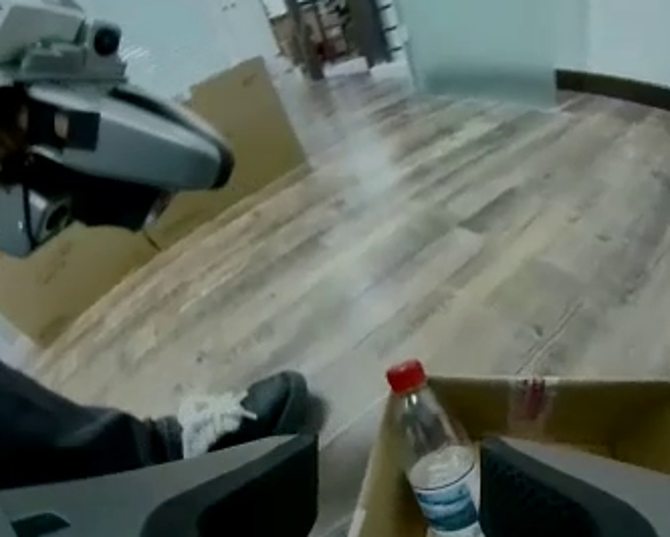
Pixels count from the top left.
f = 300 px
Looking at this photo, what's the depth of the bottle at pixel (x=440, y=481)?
Roughly 20.8 centimetres from the viewpoint.

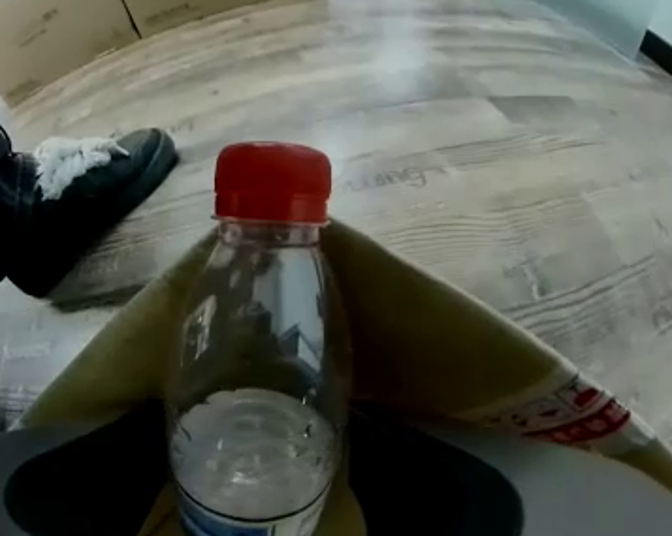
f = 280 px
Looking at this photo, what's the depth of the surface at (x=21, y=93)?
Roughly 57.8 centimetres from the viewpoint.

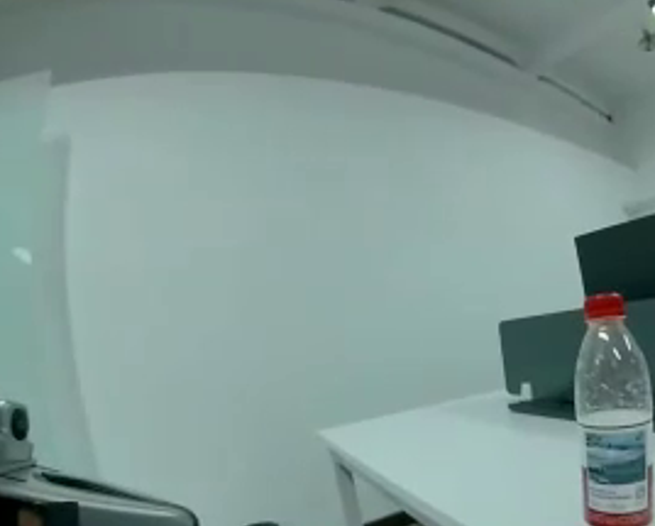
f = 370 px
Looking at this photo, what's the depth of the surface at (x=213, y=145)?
Roughly 191.7 centimetres from the viewpoint.

